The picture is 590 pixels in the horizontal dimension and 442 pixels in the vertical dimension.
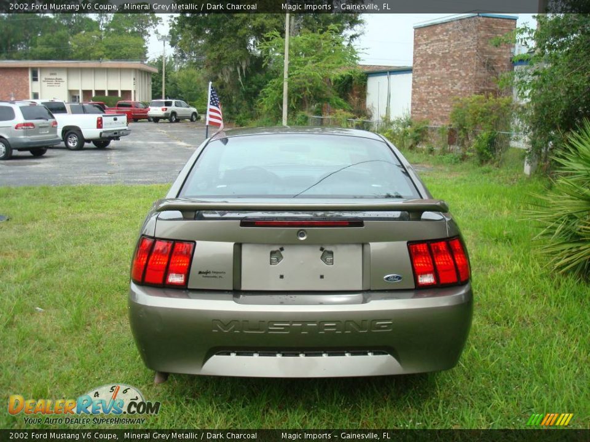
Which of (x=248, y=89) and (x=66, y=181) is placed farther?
(x=248, y=89)

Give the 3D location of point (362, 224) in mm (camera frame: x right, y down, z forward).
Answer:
(326, 19, 2984)

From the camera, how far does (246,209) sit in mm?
2955

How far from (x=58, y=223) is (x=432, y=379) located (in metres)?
6.06

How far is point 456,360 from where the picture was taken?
314 cm

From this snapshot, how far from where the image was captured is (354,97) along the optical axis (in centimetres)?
3516

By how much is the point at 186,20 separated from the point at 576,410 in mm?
43938

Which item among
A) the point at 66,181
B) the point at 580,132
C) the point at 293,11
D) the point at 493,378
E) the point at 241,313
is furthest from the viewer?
the point at 293,11

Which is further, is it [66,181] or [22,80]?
[22,80]

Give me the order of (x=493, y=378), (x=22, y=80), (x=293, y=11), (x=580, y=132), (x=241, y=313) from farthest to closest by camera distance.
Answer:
(x=22, y=80) → (x=293, y=11) → (x=580, y=132) → (x=493, y=378) → (x=241, y=313)

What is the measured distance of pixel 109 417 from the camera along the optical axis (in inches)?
128

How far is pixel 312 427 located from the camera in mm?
3152

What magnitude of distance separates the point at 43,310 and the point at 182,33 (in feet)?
144

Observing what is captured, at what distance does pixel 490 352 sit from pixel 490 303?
42.2 inches

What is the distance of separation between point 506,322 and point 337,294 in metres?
2.13

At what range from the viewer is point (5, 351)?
4004mm

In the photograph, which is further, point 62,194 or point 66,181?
point 66,181

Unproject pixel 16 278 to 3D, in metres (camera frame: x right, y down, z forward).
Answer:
(-2.50, 0.52, 5.55)

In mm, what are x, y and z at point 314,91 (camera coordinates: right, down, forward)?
(1092, -7108, 33688)

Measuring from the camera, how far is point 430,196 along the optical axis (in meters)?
3.64

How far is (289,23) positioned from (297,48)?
18.1 ft

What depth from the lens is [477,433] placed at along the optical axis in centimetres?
307

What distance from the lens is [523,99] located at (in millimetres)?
12672
